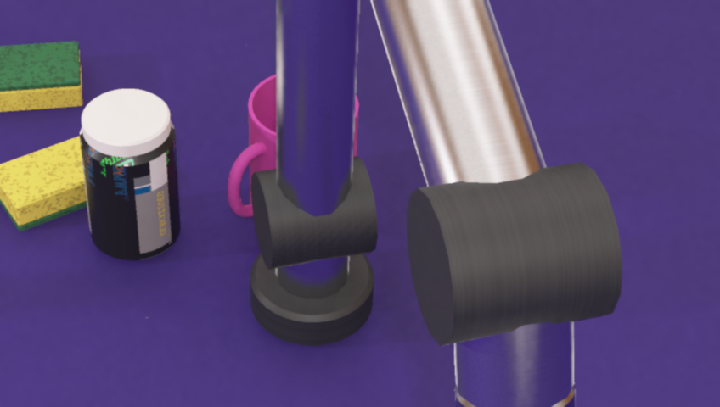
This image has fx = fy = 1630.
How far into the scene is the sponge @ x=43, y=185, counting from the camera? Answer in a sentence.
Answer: I'd say 1.35 m.
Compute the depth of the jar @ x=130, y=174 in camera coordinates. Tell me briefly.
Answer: Somewhere near 1.26 m.
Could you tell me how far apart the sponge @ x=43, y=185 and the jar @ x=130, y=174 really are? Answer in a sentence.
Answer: It comes to 0.13 m.
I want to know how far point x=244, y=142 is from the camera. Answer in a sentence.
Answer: The depth is 1.45 m.
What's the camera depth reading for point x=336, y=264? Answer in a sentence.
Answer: I'd say 1.24 m.
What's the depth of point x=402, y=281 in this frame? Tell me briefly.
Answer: 1.33 m from the camera.
